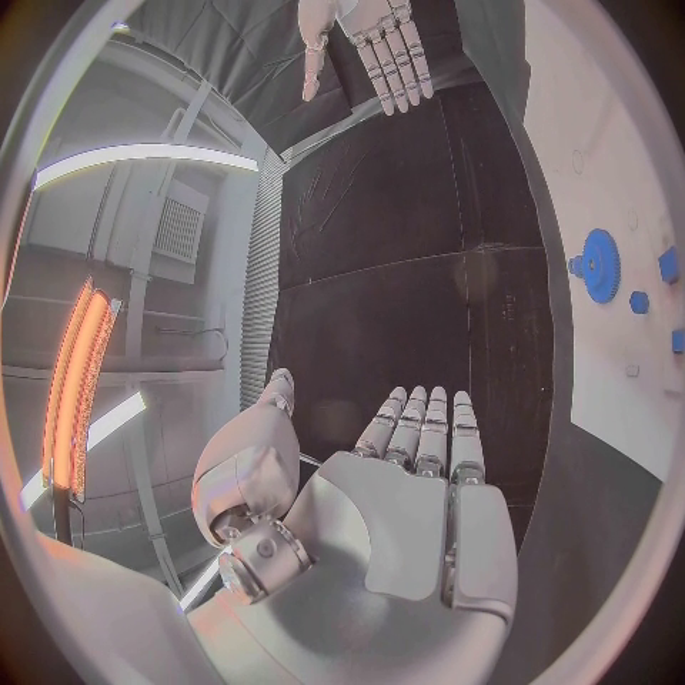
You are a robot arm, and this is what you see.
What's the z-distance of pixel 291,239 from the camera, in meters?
about 1.088 meters
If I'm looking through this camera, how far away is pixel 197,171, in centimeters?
about 136.1 centimeters
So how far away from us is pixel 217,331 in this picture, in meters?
about 1.453 meters
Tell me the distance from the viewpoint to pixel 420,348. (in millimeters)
about 686 millimeters
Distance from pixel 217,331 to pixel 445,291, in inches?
about 65.8 inches
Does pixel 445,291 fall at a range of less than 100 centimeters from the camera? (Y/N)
Y
